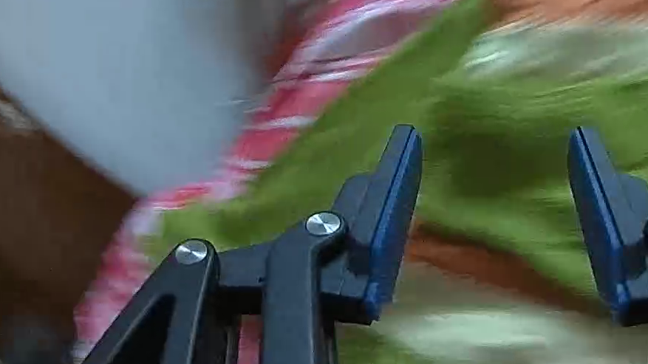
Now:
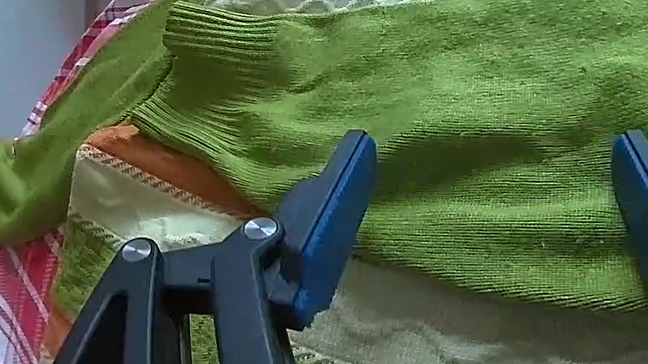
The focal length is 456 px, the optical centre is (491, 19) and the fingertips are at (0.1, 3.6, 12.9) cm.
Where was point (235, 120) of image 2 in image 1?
[552, 210]
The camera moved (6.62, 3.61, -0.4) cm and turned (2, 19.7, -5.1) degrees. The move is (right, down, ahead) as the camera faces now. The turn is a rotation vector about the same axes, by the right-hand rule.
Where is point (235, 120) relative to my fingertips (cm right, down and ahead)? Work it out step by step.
Match in image 1: (552, 210)
Lens distortion: too large to triangulate
Depth by eye ≈ 16.2 cm
Right of the camera ≈ -10.5 cm
Down from the camera ≈ 4.1 cm
From the fingertips = (right, down, depth) - fingertips = (-10.5, 4.1, 16.2) - (0.1, 3.6, 12.9) = (-10.6, 0.5, 3.3) cm
Between the fingers? no
